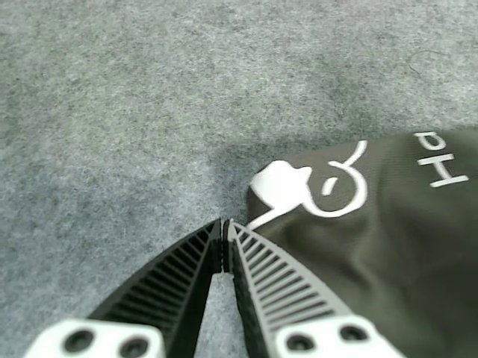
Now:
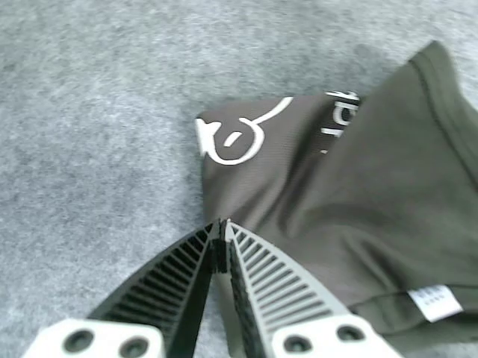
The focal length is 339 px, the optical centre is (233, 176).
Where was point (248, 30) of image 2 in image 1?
[212, 75]
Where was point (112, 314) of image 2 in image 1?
on the gripper
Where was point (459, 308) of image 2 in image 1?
out of view
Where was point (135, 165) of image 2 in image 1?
[86, 232]
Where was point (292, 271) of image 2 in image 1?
on the gripper
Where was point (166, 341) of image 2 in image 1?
on the gripper
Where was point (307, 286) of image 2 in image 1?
on the gripper
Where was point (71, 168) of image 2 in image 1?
[9, 242]
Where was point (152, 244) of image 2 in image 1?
hidden
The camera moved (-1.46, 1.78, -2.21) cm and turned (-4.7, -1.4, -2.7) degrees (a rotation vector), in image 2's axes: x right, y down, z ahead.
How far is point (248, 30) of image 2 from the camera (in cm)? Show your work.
In image 1: (212, 75)
Lens distortion: small
With the camera's turn undone = (212, 75) rotated by (4.7, 1.4, 2.7) degrees = (225, 43)
Disparity in x = 225 − 248 = -23 px
Pixels from centre = 225 − 233 = -8 px
Depth = (focal length × move right − pixels from centre × move ahead) / disparity = (339 × (-1.46) − (-8) × (-2.21)) / (-23) = (-494.94 − 17.68) / (-23) = -512.62 / (-23) = 22.3 cm
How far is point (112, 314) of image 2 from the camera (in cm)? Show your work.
In image 1: it moves with the camera, so can't triangulate
Depth ≈ 8.2 cm
